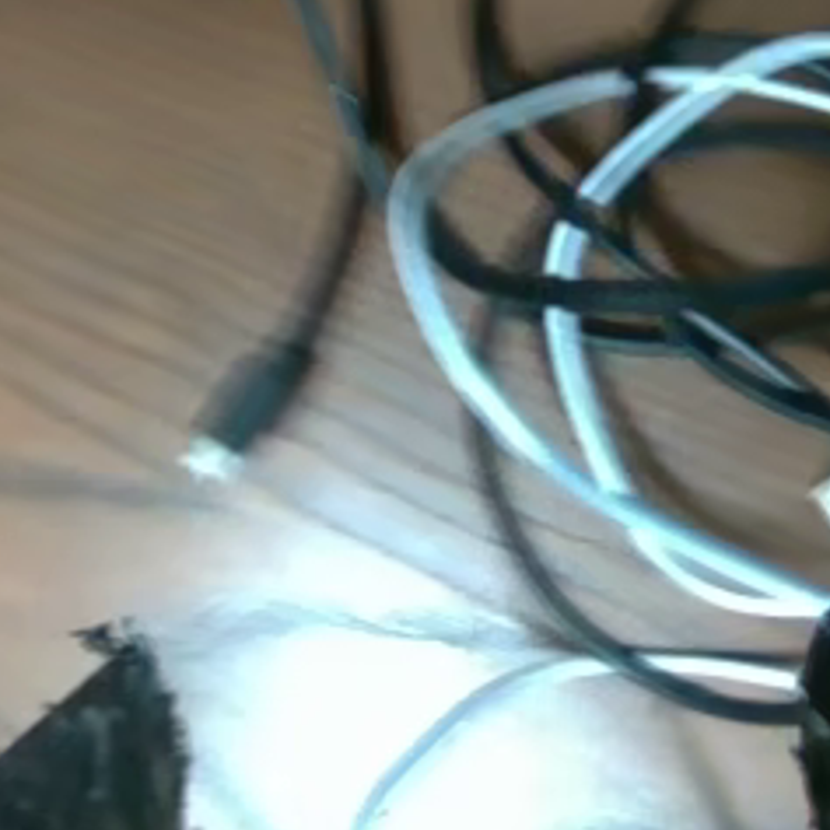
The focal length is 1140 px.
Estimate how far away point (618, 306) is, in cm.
22.6
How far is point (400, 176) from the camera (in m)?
0.241
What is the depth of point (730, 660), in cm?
22.3
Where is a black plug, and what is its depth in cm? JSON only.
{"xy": [253, 393], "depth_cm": 24.8}
